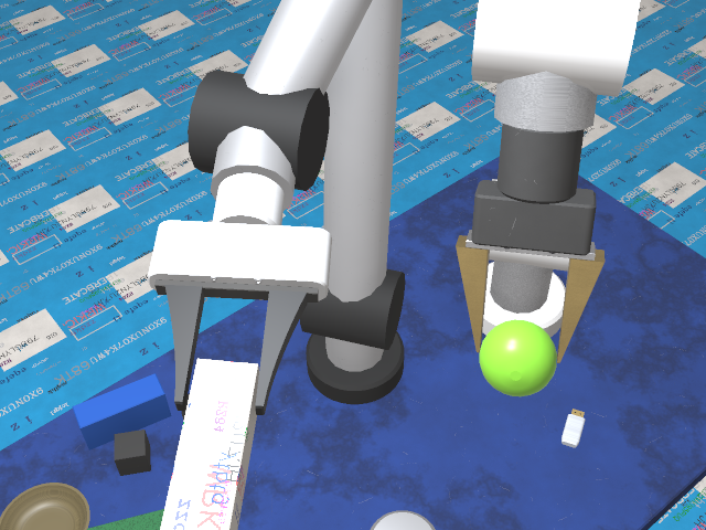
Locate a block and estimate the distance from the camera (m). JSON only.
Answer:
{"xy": [121, 411], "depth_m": 1.012}

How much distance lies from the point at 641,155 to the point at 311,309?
1585mm

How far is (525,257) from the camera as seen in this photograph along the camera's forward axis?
1.029 metres

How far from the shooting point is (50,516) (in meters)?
0.972

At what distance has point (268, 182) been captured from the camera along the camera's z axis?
0.726 metres

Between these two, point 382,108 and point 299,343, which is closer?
point 382,108

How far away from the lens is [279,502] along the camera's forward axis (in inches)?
38.65

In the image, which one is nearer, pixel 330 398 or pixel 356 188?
pixel 356 188

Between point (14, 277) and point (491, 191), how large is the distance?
64.71 inches

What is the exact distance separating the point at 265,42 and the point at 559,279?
1.828 feet

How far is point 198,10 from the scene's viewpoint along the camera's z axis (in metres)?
2.841

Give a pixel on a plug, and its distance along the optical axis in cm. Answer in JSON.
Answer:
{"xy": [573, 428], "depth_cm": 103.0}

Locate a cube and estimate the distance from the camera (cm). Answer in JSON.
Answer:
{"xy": [131, 452], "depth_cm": 99.0}

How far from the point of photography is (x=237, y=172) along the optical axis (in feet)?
2.392

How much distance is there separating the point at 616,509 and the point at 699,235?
4.294ft

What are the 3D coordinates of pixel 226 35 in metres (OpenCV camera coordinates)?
(-0.383, -0.694, 2.739)

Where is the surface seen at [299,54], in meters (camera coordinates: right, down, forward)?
(-0.044, -0.173, 0.745)

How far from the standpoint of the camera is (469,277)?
710 millimetres

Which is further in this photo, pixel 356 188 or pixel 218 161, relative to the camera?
pixel 356 188

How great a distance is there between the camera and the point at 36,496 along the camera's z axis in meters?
0.979
